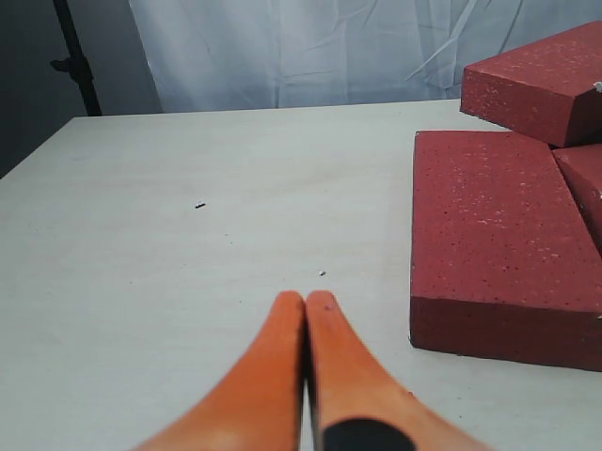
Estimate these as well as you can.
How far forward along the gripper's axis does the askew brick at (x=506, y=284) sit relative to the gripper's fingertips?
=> 6.1 inches
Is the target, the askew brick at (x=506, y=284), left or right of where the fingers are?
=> right
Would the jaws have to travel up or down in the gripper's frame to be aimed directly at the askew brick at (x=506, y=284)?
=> down
